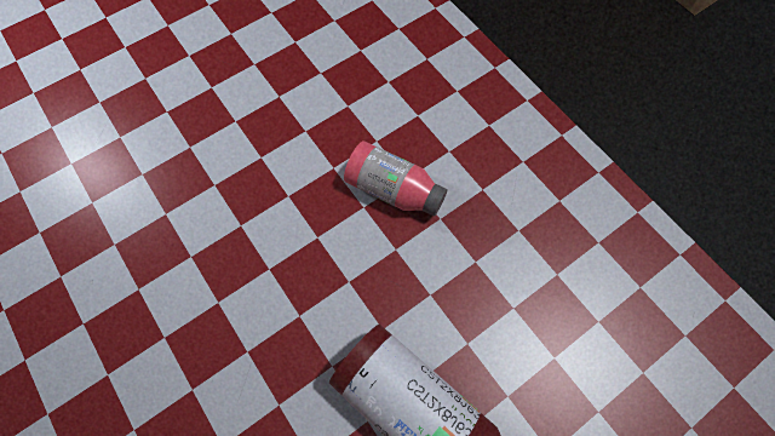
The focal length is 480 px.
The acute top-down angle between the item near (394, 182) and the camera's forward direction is 62°.
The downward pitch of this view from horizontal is 68°.
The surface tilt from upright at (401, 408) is 75°.
